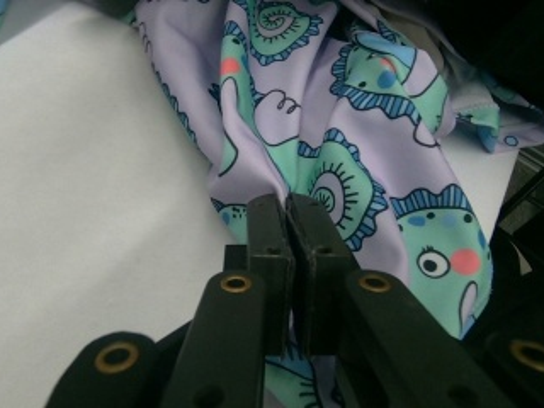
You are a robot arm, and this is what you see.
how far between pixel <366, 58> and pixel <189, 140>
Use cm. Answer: 8.1 centimeters
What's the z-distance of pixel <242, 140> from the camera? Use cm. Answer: 10.8 centimeters
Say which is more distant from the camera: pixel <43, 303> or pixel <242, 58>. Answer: Pixel <242, 58>
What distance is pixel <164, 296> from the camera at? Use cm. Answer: 11.5 centimeters
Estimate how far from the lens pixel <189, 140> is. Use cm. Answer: 14.3 centimeters
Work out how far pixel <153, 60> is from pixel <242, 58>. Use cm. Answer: 3.5 centimeters
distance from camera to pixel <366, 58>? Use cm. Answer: 15.6 centimeters
